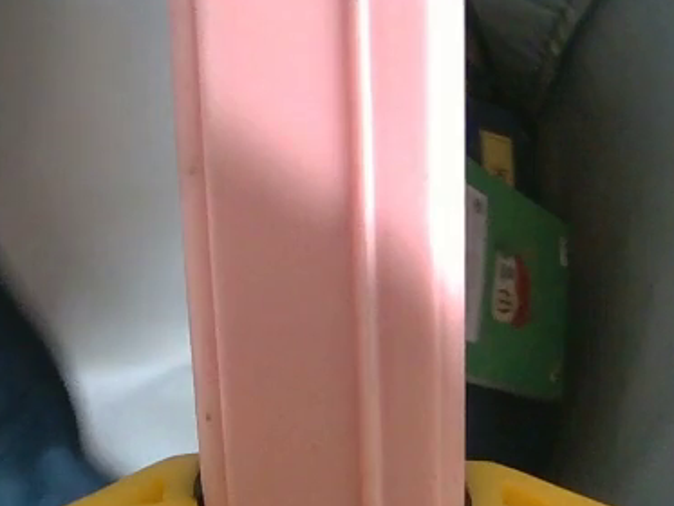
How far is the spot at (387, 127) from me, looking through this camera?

7.1 cm

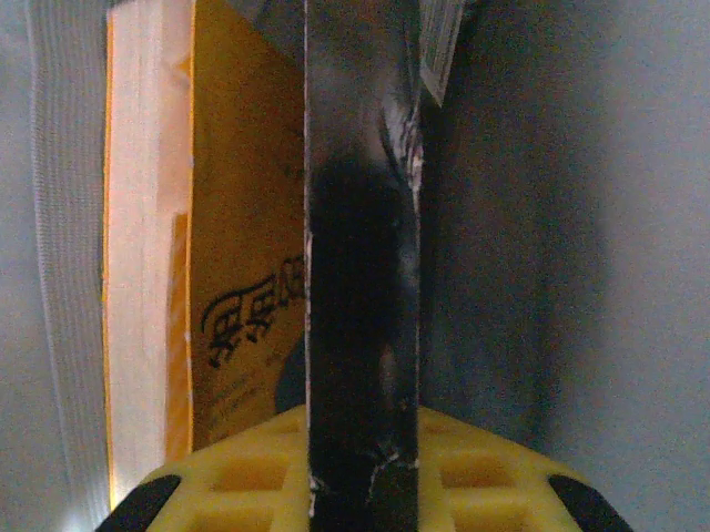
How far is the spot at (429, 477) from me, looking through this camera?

6.4 cm

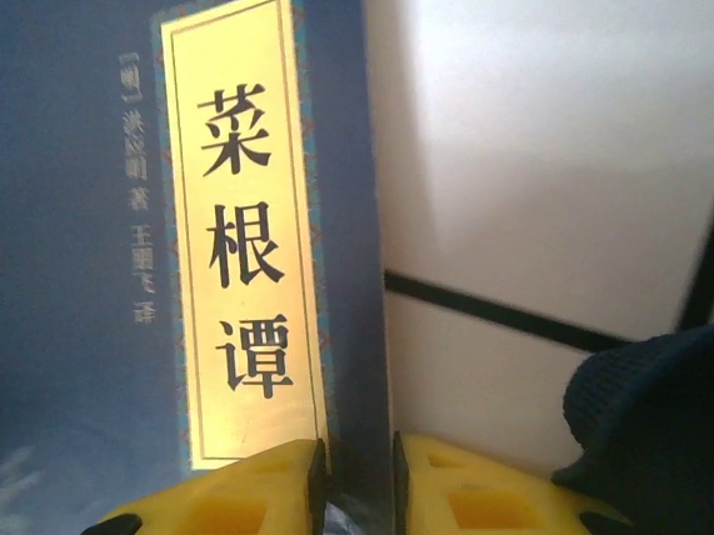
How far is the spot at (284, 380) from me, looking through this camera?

9.5 cm

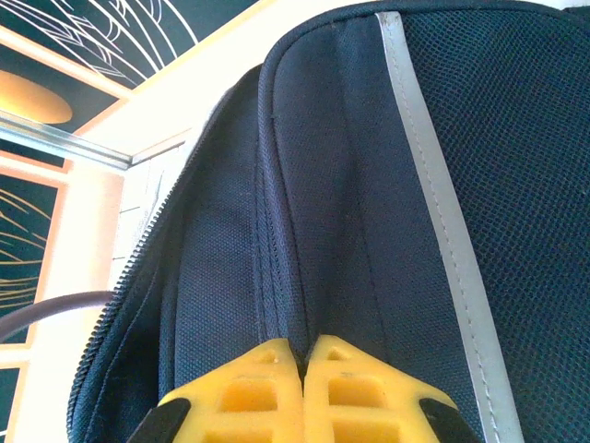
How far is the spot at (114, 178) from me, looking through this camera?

83.0 cm

